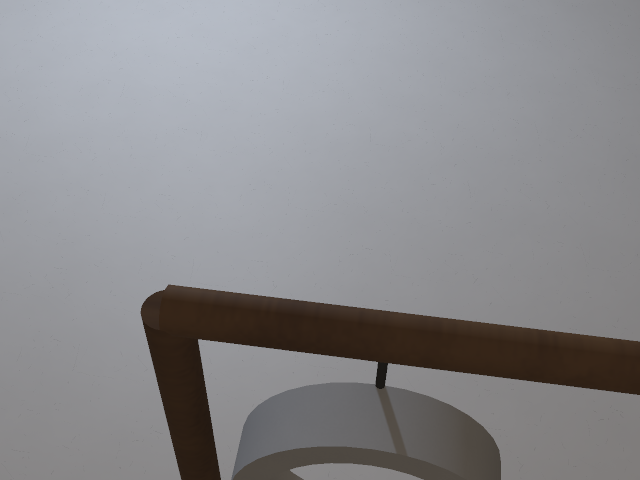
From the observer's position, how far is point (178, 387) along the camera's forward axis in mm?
274

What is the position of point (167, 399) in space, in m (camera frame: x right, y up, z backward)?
(-0.053, -0.056, -0.281)

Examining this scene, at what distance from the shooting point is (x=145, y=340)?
2.666ft

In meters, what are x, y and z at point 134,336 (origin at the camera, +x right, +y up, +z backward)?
(-0.189, -0.098, -0.816)

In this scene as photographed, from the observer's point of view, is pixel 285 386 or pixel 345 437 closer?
pixel 345 437

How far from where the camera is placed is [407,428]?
0.260 meters

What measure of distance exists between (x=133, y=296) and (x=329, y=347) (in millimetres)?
640

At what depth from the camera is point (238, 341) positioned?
0.248m

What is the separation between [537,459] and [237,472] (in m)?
0.520

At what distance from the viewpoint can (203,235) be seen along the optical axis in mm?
912

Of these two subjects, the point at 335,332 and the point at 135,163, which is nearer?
the point at 335,332

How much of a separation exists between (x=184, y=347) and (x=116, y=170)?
76.1cm

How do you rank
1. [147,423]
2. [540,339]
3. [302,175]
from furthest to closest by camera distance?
[302,175] > [147,423] > [540,339]

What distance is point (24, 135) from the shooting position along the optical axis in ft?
3.360

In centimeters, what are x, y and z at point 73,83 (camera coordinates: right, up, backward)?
(-33.8, 21.4, -109.9)

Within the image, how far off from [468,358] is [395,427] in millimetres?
38

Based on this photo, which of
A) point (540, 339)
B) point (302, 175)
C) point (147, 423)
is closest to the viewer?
point (540, 339)

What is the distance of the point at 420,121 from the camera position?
1.055 meters

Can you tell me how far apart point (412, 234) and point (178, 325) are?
0.688 meters

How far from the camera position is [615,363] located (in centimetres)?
23.5

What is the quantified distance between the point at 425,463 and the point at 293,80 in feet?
2.978

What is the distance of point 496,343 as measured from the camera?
23.9cm

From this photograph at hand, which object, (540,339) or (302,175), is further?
(302,175)
